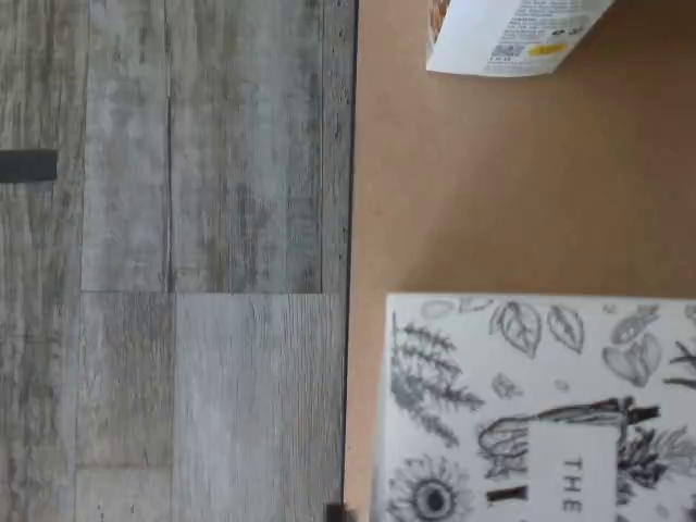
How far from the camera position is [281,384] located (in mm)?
370

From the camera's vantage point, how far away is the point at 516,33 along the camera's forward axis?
0.812 feet

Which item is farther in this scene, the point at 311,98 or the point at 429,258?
the point at 311,98

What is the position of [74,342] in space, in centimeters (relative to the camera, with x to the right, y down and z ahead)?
(-15.8, 3.9, 36.9)

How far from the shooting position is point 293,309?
14.63 inches

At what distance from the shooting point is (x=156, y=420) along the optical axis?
1.207 feet

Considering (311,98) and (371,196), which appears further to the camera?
(311,98)

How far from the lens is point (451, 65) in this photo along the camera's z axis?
28.8cm

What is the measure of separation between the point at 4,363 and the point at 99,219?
0.096 meters

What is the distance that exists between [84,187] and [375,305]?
190mm

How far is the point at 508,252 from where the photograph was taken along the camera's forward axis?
29.7 centimetres

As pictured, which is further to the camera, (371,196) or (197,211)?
(197,211)

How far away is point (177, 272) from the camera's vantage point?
372mm

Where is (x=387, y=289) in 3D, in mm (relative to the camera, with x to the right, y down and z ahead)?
(14, 8, 298)

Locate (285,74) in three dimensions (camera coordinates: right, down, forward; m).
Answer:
(-0.041, -0.114, 0.377)

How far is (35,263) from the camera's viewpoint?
0.372 meters

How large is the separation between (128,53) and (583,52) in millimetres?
247

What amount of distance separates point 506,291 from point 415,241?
0.047m

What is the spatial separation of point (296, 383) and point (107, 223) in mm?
140

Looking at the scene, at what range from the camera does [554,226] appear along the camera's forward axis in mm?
298

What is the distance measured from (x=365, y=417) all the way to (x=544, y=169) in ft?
0.453
